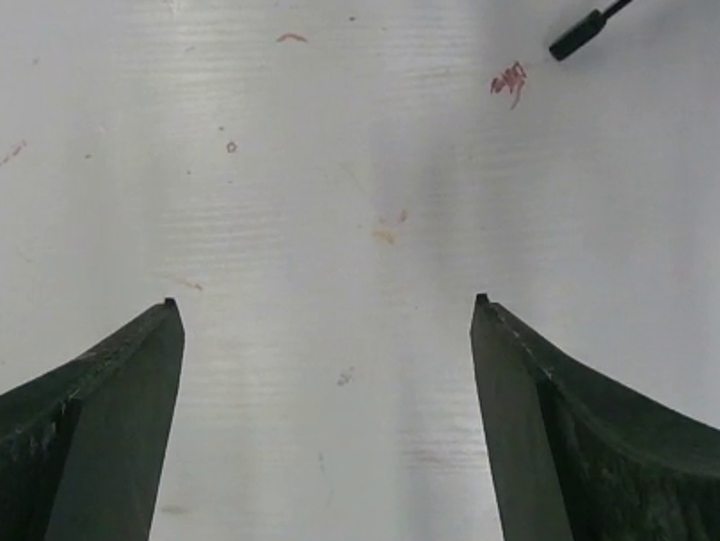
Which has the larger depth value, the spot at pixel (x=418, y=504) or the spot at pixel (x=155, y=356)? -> The spot at pixel (x=418, y=504)
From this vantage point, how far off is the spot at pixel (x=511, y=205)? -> 11.2 inches
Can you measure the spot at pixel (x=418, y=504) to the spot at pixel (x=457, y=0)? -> 8.2 inches
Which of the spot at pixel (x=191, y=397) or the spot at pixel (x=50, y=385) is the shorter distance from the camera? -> The spot at pixel (x=50, y=385)
